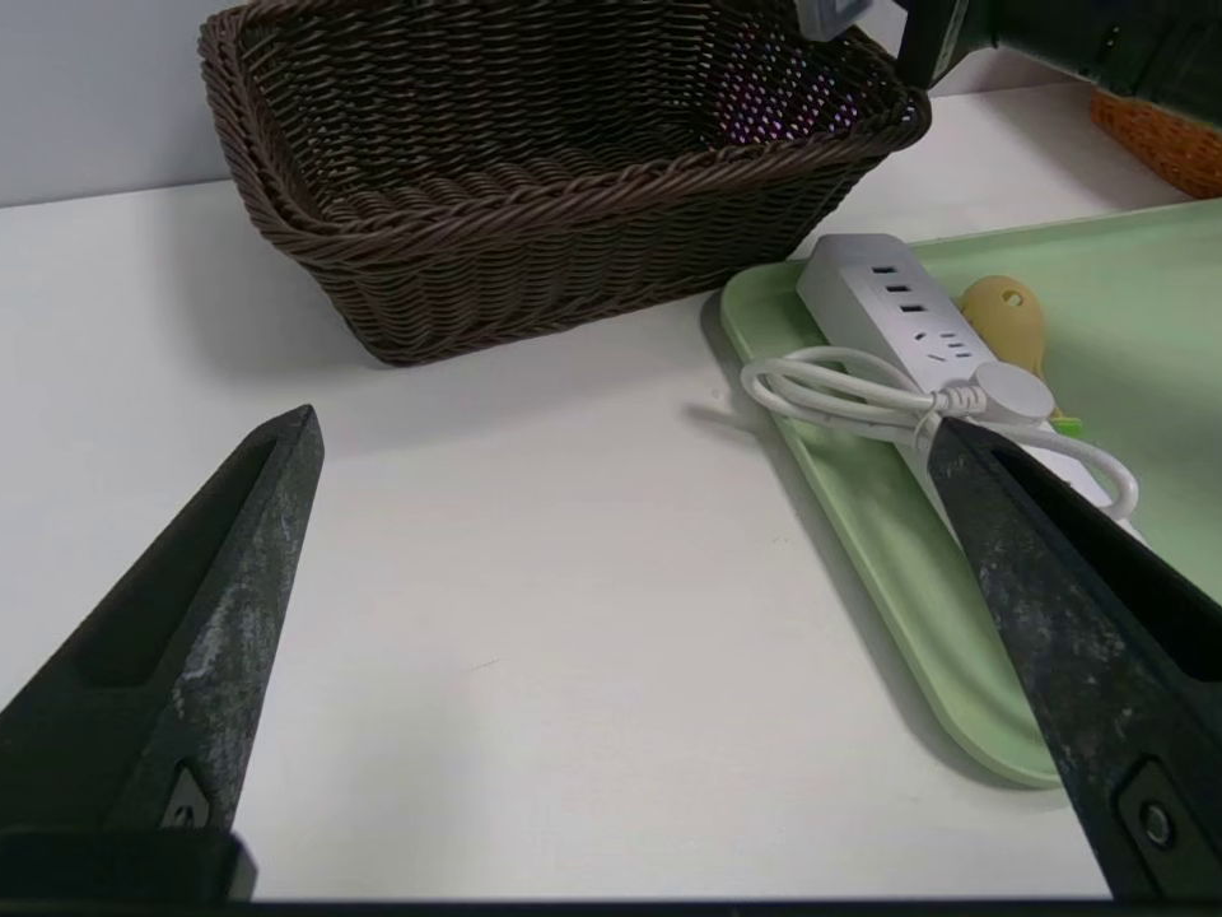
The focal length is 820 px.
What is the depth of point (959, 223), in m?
0.47
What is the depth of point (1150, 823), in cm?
7.6
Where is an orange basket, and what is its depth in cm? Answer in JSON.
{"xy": [1203, 161], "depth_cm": 47.2}
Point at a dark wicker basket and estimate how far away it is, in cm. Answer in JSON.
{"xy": [518, 163], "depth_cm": 47.7}
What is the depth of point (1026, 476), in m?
0.10
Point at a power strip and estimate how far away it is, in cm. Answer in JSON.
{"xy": [881, 307], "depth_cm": 36.4}
